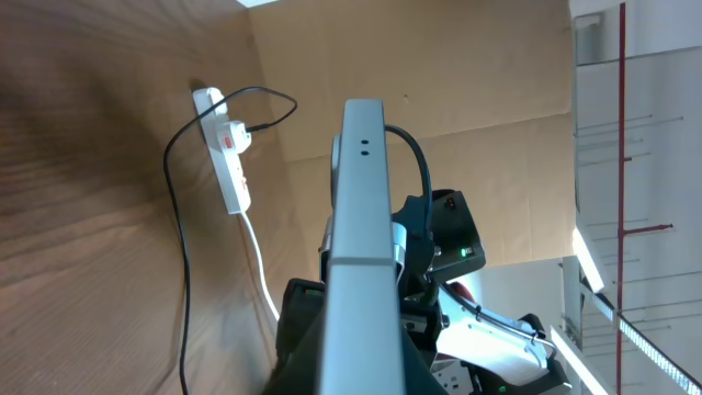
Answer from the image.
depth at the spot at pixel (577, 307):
356.0 cm
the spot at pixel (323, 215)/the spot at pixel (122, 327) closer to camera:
The spot at pixel (122, 327)
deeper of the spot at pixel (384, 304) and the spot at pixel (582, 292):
The spot at pixel (582, 292)
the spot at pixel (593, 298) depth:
335.3 cm
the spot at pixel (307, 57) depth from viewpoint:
93.2 cm
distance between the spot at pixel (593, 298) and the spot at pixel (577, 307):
25.5 cm
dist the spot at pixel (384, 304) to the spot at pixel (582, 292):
421.6 cm
